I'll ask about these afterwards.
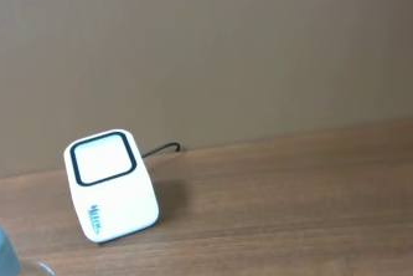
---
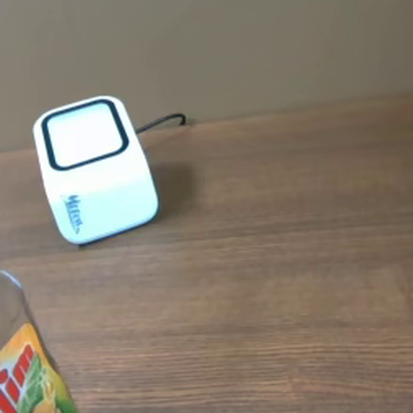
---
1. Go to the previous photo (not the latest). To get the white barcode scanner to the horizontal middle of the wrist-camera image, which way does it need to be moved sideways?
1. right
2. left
1
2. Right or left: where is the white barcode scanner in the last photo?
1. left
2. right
1
